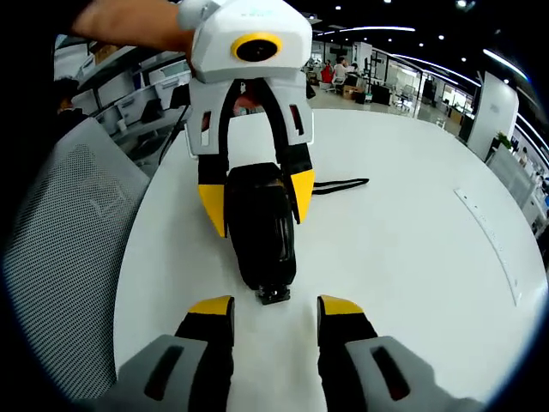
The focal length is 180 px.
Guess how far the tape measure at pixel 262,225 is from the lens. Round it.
0.11m
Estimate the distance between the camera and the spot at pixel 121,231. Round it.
0.20m
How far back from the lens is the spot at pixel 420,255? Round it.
0.16m
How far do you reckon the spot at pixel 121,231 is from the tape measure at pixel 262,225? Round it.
0.24m
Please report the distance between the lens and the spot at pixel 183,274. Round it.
0.16m
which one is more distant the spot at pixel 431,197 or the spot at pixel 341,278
the spot at pixel 431,197
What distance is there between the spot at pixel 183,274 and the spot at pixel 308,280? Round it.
0.12m
